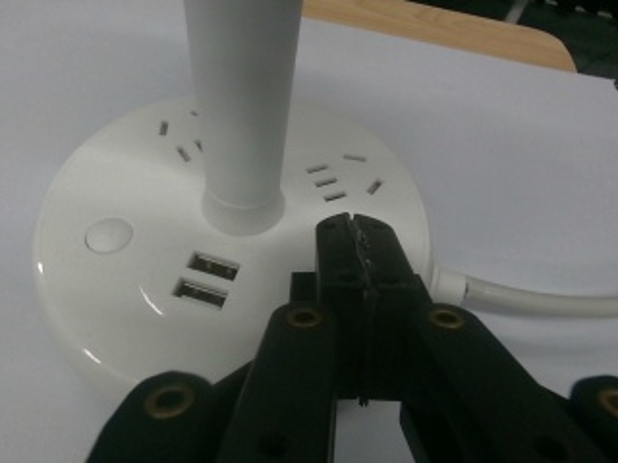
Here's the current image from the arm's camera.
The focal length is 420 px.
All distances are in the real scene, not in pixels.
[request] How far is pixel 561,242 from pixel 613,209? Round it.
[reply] The distance is about 0.04 metres.
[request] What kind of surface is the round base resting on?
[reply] It is resting on a plain, pale, flat surface.
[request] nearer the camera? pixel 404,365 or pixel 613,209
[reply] That's pixel 404,365.
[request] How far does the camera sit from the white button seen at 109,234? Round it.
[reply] It's about 0.12 metres away.
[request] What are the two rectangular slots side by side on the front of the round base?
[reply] USB ports
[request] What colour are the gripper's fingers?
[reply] Black
